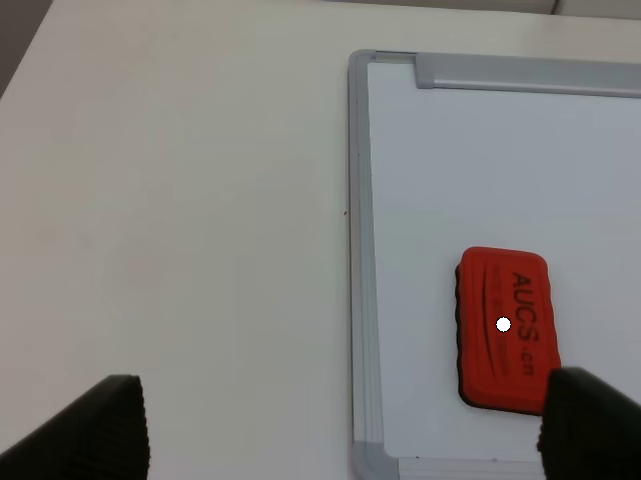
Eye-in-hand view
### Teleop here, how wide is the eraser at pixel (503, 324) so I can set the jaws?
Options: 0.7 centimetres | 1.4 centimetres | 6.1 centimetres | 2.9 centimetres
6.1 centimetres

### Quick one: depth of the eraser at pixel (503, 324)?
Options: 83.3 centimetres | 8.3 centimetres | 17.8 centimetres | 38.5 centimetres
38.5 centimetres

